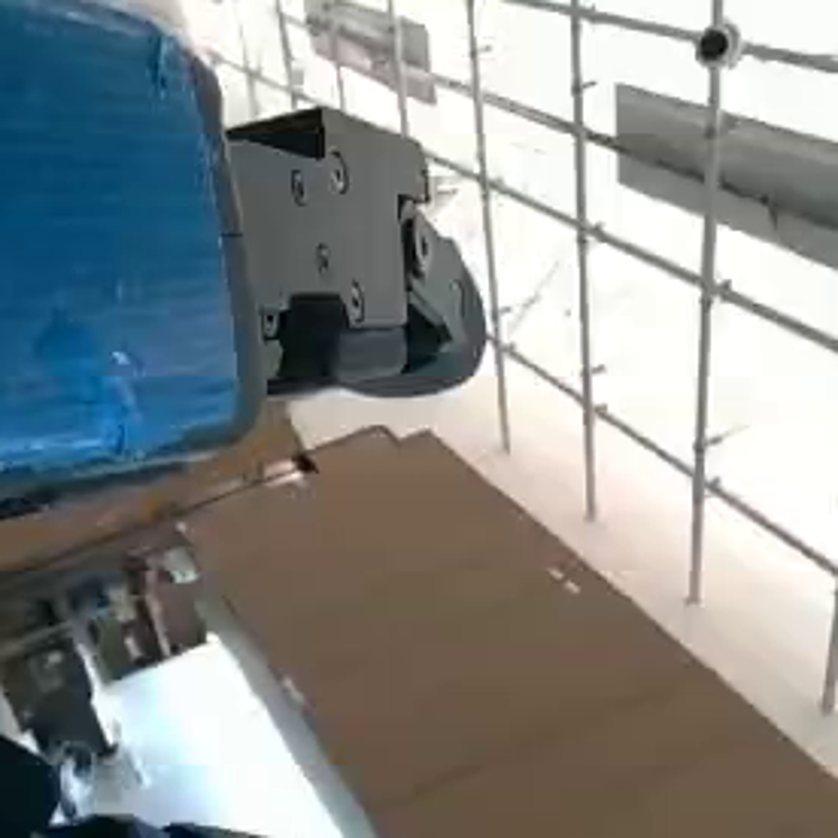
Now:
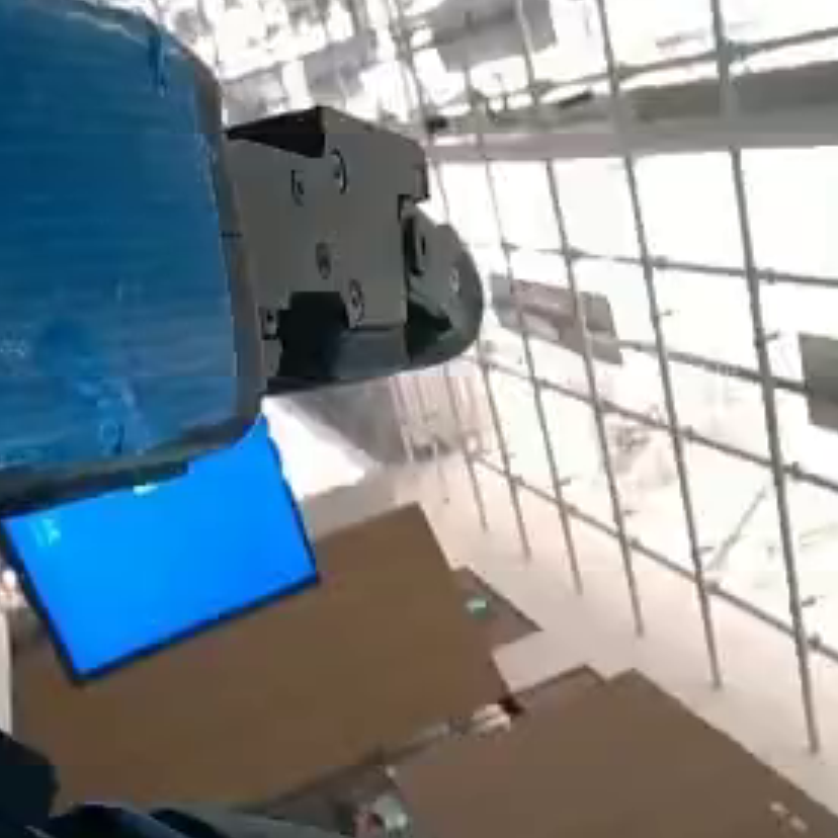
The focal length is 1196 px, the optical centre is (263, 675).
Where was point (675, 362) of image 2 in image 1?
[490, 106]
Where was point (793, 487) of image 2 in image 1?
[595, 249]
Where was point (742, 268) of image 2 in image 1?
[566, 4]
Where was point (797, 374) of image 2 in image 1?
[609, 129]
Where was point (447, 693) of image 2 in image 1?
[241, 447]
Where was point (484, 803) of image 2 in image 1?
[274, 560]
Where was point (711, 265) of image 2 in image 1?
out of view
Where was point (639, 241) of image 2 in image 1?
out of view
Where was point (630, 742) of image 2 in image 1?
[419, 503]
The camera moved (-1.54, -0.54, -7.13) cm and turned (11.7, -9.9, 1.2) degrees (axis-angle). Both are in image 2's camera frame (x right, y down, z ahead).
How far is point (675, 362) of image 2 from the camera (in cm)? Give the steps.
In image 1: (490, 106)
Lens distortion: small
Corrected for the turn = (490, 106) rotated by (-11.7, 9.9, -1.2) degrees = (679, 358)
Shift in x = 679 - 675 = 4 px, too small to triangulate
Estimated depth ≈ 404.1 cm
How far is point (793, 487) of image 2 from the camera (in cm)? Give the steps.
In image 1: (595, 249)
Lens distortion: small
Corrected for the turn = (595, 249) rotated by (-11.7, 9.9, -1.2) degrees = (801, 482)
Shift in x = 801 - 793 = 8 px, too small to triangulate
Estimated depth ≈ 373.2 cm
